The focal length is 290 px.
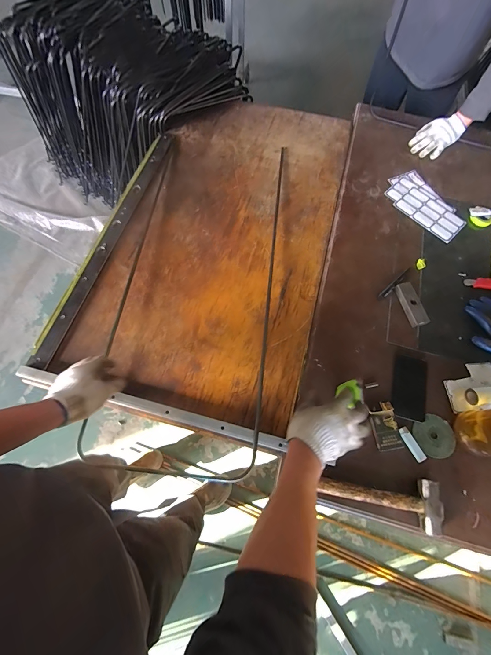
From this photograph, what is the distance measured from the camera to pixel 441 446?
24.67 inches

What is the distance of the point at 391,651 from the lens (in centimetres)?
107.0

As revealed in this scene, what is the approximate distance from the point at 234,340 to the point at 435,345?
528 mm

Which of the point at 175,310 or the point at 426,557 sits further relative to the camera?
the point at 426,557

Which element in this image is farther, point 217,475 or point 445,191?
point 217,475

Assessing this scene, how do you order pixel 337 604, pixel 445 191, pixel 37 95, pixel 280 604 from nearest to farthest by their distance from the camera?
pixel 280 604, pixel 445 191, pixel 337 604, pixel 37 95

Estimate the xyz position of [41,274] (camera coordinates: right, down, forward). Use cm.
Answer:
(-119.7, -30.8, 170.9)

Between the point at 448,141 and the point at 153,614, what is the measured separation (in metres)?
1.547

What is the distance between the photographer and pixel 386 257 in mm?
846

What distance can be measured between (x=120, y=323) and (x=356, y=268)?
666mm

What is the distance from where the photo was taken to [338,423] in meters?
0.504

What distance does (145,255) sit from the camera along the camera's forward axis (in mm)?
827

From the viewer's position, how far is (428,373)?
2.297 ft

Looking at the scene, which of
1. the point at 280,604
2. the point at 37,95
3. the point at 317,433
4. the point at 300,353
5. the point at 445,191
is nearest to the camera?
the point at 280,604

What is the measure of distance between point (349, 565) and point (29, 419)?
53.13 inches

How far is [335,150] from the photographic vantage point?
1.007 m

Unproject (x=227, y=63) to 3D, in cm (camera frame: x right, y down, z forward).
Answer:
(-6.0, -91.2, 101.1)

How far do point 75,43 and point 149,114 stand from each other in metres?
0.520

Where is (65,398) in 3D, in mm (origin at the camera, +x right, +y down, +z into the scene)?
(-298, 118, 476)

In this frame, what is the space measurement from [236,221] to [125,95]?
2.152ft

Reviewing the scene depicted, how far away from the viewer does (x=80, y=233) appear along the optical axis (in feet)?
5.855

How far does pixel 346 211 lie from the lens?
2.968 feet

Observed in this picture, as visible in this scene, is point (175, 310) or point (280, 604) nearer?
point (280, 604)
